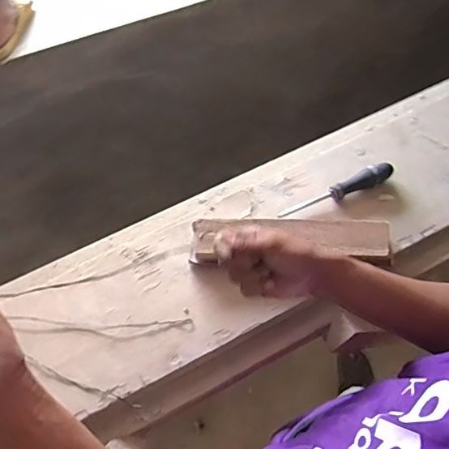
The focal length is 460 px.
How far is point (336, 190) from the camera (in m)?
0.704
